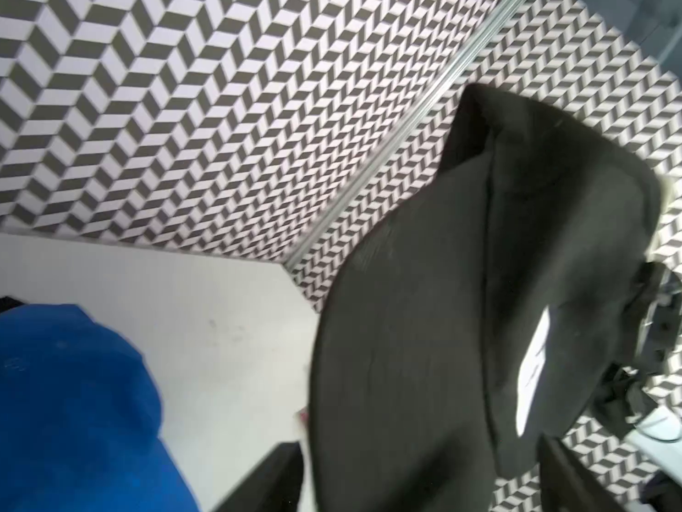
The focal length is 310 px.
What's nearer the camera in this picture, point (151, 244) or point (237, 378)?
point (237, 378)
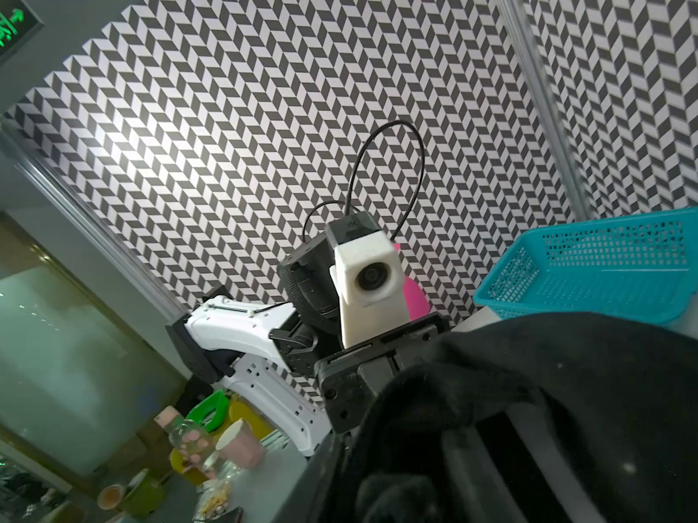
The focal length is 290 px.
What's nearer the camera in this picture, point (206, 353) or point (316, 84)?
point (206, 353)
